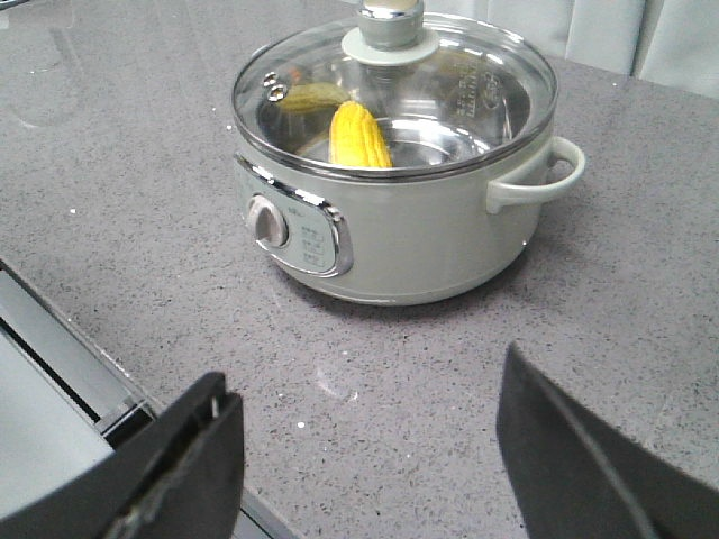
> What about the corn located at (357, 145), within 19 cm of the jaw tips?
No
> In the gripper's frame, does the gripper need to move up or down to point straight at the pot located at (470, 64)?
Up
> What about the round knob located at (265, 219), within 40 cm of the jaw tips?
Yes
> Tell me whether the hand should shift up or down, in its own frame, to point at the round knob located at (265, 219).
Down
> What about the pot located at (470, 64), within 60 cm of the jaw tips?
Yes
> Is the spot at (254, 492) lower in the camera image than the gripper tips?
Yes
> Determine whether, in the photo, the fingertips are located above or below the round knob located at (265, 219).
Below
